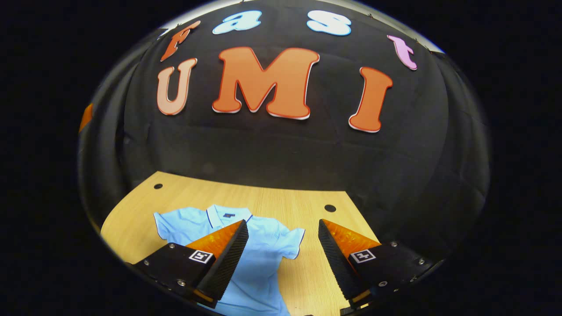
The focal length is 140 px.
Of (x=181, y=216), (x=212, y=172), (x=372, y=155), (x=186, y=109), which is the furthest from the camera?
(x=212, y=172)

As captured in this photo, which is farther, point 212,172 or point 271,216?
point 212,172

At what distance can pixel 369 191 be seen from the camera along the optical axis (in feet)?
1.95

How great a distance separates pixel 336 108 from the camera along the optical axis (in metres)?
0.44

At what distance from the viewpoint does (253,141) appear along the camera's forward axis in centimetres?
51.7

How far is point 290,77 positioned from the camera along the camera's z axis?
395 mm

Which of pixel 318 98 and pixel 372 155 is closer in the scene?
pixel 318 98

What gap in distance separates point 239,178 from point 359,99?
2.041 feet

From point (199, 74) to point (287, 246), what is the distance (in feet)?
2.47

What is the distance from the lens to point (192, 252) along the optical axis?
63 millimetres

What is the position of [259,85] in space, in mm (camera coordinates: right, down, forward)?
(-77, -293, 410)

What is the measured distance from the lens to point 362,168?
1.839 feet

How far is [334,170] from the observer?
574 mm

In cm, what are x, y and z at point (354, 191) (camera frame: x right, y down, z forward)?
(36.5, 16.8, 62.6)

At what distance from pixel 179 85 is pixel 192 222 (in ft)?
2.04

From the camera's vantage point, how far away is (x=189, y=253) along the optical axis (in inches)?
2.40

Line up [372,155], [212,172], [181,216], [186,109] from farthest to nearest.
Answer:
1. [212,172]
2. [372,155]
3. [186,109]
4. [181,216]

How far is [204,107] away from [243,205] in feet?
1.50

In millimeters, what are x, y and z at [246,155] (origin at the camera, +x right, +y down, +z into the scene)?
(-141, -30, 549)

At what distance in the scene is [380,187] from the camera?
0.56 metres

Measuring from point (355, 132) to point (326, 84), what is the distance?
0.24 m

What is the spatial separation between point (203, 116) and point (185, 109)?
0.360ft

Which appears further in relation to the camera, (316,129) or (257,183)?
(257,183)
